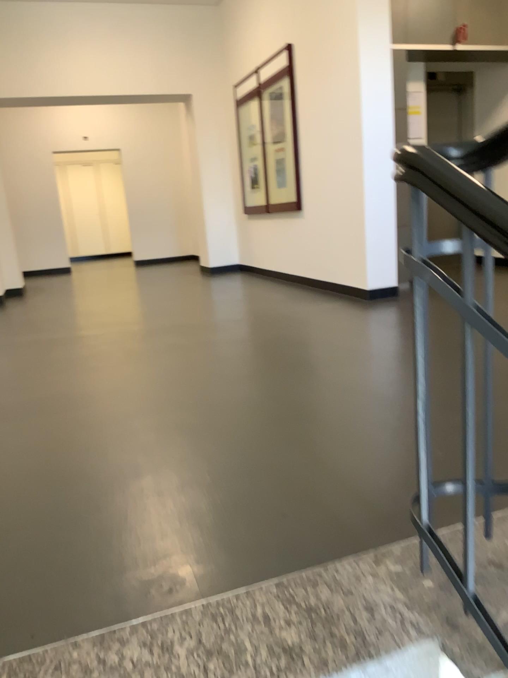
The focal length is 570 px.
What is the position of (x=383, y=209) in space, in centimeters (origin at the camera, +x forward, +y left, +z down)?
(470, -108, -101)

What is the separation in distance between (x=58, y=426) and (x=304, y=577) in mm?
1514

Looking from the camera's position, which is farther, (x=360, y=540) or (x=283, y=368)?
(x=283, y=368)

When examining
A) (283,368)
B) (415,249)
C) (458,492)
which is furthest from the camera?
(283,368)

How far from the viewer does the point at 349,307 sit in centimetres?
460

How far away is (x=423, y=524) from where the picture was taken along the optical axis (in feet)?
3.99

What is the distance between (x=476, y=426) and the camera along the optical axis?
1009 millimetres

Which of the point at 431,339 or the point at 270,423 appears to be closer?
the point at 431,339

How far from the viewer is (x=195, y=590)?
132 centimetres

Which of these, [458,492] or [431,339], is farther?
[458,492]

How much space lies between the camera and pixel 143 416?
8.38 ft

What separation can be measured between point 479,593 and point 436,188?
2.75ft

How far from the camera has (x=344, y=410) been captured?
2410 mm

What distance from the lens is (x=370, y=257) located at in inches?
189

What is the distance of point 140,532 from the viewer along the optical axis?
1580 millimetres

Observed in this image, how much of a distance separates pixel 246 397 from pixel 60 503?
1.11 m

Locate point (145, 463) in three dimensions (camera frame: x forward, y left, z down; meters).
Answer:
(2.04, 0.38, 0.47)

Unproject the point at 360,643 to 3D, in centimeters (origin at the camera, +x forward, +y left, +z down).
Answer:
(113, -21, 62)

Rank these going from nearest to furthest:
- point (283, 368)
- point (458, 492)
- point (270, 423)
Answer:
point (458, 492), point (270, 423), point (283, 368)

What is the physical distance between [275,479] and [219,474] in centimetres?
20

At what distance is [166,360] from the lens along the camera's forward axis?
3467 millimetres

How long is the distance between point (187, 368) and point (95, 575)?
6.25ft

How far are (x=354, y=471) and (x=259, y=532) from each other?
0.45m
